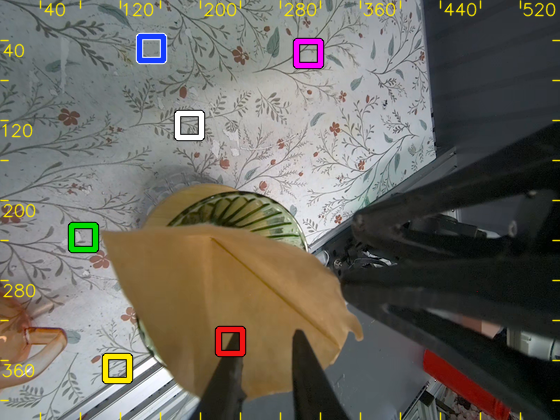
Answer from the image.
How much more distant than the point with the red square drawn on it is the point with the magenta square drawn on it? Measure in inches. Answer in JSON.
{"answer_in": 9.1}
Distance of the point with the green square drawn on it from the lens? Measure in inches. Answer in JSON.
{"answer_in": 8.3}
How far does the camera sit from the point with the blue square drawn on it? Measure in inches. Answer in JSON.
{"answer_in": 8.7}
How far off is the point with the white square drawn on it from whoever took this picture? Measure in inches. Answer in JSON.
{"answer_in": 9.8}
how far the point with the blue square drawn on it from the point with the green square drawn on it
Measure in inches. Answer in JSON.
{"answer_in": 7.1}
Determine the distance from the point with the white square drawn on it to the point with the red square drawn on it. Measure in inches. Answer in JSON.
{"answer_in": 8.7}
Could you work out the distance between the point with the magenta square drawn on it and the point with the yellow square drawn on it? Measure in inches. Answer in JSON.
{"answer_in": 16.3}
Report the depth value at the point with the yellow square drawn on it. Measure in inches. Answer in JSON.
{"answer_in": 9.4}
